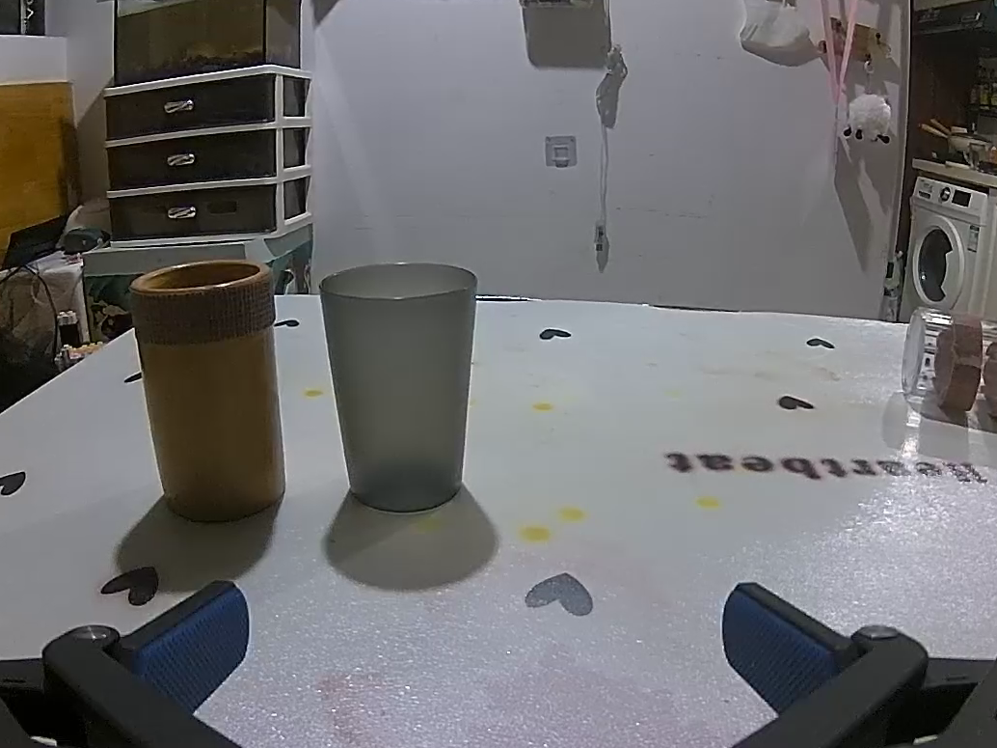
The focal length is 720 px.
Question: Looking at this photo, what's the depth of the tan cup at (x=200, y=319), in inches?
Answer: 12.0 inches

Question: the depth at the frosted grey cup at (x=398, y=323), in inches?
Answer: 12.5 inches

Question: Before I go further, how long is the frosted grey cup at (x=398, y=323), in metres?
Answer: 0.125 metres

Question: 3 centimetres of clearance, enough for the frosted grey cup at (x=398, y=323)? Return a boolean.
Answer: false

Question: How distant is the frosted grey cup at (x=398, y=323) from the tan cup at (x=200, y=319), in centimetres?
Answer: 9.1 centimetres

